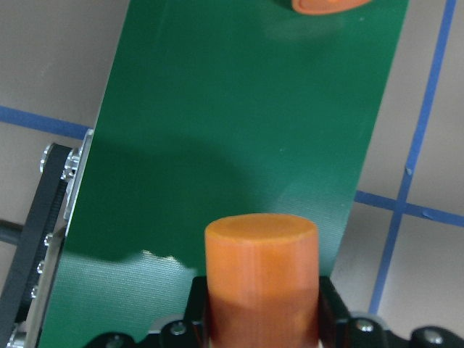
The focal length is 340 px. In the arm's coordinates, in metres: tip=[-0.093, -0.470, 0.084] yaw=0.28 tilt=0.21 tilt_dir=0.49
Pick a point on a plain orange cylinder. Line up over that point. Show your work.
Plain orange cylinder: pixel (263, 255)
Going straight down, the gripper lands at: (260, 295)
Gap right in the image ≈ -0.010 m
Gap up in the image ≈ 0.033 m
Image right, in the arm's axes = (cos(yaw), sin(yaw)) = (cos(0.28), sin(0.28)) = (0.961, 0.276)
Image up, in the arm's axes = (-sin(yaw), cos(yaw)) = (-0.276, 0.961)
Move = gap right × image right + gap up × image up = -0.010 × (0.961, 0.276) + 0.033 × (-0.276, 0.961) = (-0.019, 0.029) m
Goal = tip + move = (-0.093, -0.470) + (-0.019, 0.029) = (-0.112, -0.441) m
Length of the move = √((-0.019)² + 0.029²) = 0.035 m
Lined up to begin with (within 0.02 m)? 0.035 ≥ 0.02, so no
